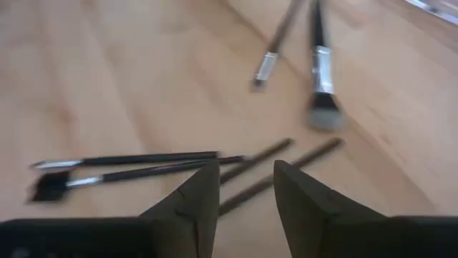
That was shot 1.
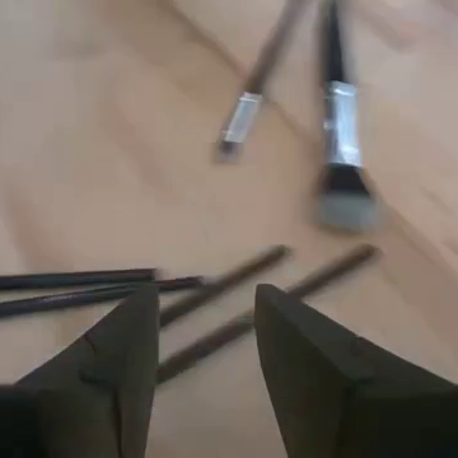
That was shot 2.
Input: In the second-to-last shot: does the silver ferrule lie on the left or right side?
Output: right
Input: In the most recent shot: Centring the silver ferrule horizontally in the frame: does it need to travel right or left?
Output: left
